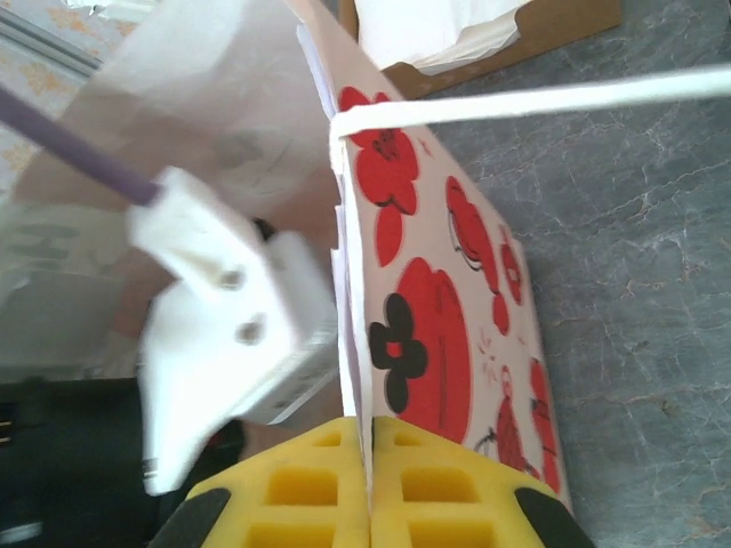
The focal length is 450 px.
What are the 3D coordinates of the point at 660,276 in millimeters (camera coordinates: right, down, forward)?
(180, 4, 275)

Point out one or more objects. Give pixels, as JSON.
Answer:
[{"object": "white handle", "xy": [537, 102]}]

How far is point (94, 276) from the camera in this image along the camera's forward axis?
6.42 inches

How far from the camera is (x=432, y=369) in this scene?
0.12m

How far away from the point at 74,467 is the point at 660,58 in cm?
38.0

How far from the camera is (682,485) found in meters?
0.25

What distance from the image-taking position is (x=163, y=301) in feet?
0.44

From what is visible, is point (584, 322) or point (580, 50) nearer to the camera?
point (584, 322)

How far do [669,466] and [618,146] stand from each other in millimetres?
203

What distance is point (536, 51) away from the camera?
338 mm

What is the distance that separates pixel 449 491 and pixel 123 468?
10.5cm

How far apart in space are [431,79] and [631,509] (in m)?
0.34

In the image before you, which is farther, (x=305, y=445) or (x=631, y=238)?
(x=631, y=238)

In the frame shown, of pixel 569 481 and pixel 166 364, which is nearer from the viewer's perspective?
pixel 166 364

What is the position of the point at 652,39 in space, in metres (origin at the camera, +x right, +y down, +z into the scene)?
(0.192, -0.157, 0.300)

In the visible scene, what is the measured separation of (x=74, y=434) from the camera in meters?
0.13

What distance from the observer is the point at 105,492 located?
125 mm

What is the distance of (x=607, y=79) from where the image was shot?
0.31 meters
